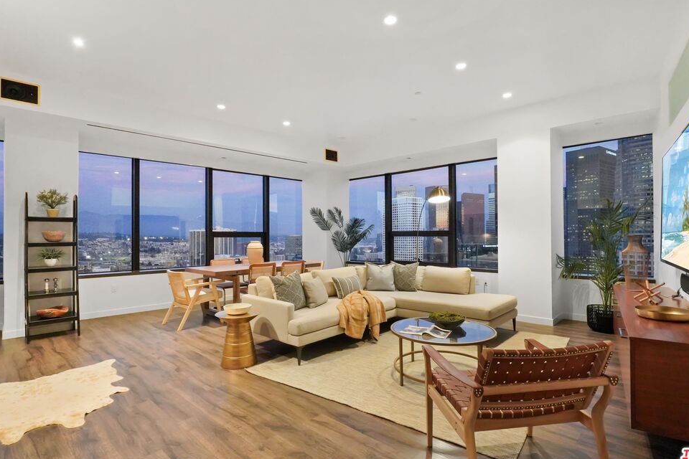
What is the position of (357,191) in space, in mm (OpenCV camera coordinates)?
(299, -905, 8649)

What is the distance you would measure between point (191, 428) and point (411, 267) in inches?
147

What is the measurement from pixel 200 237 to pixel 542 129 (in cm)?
612

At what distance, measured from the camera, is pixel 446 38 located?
3.56m

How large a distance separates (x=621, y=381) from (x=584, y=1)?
3264 millimetres

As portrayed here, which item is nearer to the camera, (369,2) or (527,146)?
(369,2)

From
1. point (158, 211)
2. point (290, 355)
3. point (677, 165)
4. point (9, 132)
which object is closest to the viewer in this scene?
point (677, 165)

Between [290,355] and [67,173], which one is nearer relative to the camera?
[290,355]

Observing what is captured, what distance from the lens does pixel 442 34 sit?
3478mm

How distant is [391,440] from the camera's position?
2.30 metres

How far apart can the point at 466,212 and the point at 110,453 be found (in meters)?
6.08

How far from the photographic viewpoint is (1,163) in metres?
5.34

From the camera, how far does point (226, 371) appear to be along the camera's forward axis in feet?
11.6

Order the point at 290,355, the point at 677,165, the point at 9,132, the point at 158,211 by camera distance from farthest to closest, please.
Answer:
the point at 158,211 → the point at 9,132 → the point at 290,355 → the point at 677,165

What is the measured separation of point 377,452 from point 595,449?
4.32 feet

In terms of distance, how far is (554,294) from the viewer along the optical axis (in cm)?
522

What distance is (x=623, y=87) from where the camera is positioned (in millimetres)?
4566

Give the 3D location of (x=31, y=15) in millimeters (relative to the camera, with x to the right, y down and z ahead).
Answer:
(-2748, -1881, 3267)

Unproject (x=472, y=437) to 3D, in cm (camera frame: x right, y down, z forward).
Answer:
(60, 97, 171)

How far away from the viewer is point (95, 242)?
19.7 ft

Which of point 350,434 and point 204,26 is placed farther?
point 204,26

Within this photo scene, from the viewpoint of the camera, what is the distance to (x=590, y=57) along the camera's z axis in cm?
390

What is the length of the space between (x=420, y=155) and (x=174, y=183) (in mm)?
4625
